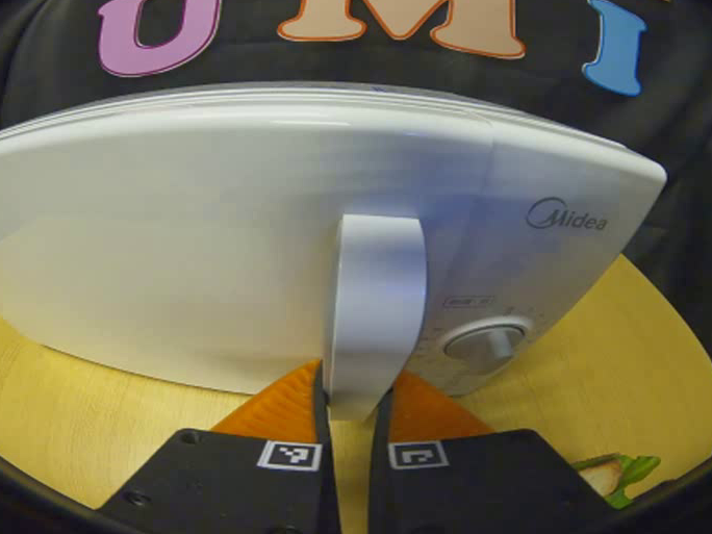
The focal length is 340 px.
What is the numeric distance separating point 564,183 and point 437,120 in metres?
0.050

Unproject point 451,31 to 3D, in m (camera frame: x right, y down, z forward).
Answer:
(0.137, -0.373, 0.342)

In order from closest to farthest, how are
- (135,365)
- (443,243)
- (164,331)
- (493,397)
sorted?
1. (443,243)
2. (164,331)
3. (135,365)
4. (493,397)

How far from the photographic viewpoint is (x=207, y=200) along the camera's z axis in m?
0.094

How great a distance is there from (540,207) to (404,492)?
107 millimetres

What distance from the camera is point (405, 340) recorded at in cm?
8.9

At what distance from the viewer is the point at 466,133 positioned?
0.080 m

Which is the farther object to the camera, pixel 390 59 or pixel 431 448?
pixel 390 59

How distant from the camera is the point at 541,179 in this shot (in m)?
0.090

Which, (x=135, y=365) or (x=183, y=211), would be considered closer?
(x=183, y=211)

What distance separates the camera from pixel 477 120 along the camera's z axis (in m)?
0.081

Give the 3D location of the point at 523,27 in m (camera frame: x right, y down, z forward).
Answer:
(0.252, -0.397, 0.320)

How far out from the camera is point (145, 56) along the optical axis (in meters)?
0.349

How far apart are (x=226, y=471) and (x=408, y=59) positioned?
515 mm

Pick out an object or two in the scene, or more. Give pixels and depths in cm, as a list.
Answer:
- door handle (374,307): 8.6 cm
- microwave (186,224): 10.1 cm

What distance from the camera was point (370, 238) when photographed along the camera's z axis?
0.092m

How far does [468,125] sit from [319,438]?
11.9 cm

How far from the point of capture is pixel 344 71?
0.393 metres
